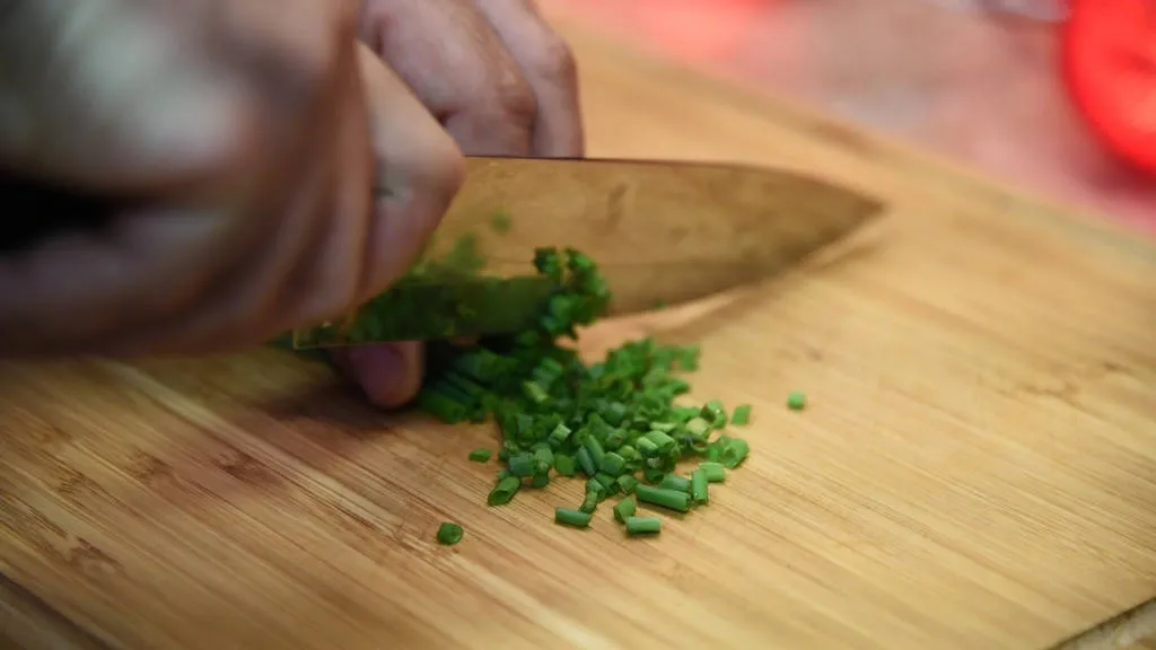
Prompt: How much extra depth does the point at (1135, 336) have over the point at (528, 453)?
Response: Roughly 9.0 cm.

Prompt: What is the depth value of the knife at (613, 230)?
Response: Roughly 52.5 cm.

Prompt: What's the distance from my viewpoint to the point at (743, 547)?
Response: Roughly 47.1 cm.

